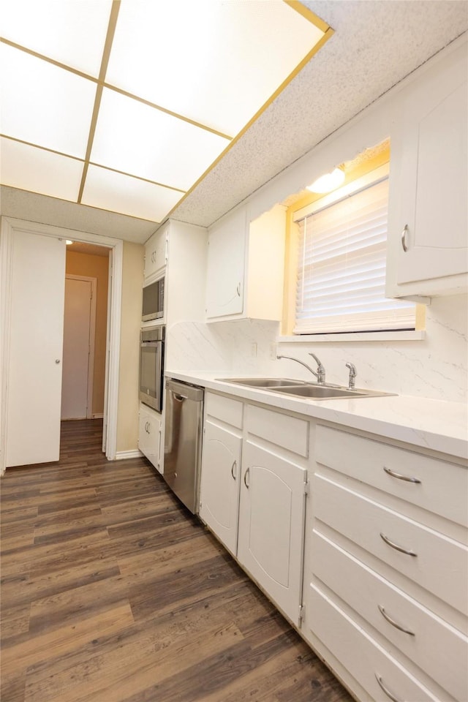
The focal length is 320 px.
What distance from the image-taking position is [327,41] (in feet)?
3.56

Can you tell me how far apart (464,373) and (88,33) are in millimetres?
1895

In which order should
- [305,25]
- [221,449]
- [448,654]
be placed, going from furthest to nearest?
1. [221,449]
2. [305,25]
3. [448,654]

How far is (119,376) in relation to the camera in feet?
10.4

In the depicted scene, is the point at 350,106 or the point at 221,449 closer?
the point at 350,106

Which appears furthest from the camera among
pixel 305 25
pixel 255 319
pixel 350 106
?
pixel 255 319

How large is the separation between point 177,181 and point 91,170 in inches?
21.3

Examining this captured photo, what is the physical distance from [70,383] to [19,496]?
8.72 ft

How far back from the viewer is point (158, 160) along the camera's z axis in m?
1.86

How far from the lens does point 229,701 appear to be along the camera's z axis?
99 centimetres

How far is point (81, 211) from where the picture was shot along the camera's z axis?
262cm

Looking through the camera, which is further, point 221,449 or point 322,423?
point 221,449

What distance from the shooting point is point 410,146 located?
1159mm

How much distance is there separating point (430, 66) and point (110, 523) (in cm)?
273

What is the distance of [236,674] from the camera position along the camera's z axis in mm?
1077

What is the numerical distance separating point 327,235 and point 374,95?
814 mm

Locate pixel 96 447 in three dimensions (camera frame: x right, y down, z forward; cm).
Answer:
(-152, 108, 350)

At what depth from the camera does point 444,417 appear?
969 millimetres

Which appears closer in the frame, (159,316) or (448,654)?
(448,654)

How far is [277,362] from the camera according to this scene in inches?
90.7

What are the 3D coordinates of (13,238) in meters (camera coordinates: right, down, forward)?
(-1.97, -1.00, 2.81)

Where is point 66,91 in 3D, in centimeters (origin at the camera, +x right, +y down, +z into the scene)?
(-74, -115, 140)

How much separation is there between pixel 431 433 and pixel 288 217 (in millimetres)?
2003
